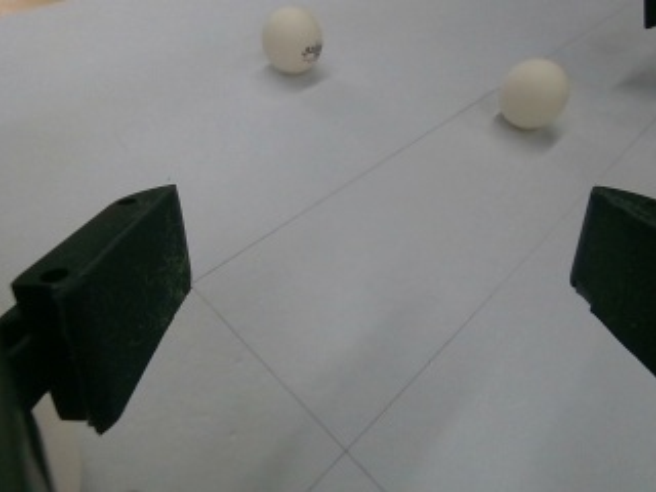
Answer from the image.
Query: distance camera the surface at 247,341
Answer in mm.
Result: 172 mm or so.
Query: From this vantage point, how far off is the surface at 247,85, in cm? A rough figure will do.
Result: Approximately 29 cm.
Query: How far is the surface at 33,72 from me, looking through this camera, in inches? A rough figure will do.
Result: Around 11 in.
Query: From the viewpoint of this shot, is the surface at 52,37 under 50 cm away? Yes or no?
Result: yes
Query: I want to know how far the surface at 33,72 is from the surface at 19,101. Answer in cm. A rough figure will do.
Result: Roughly 3 cm in a straight line.
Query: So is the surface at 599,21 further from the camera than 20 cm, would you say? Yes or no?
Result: yes
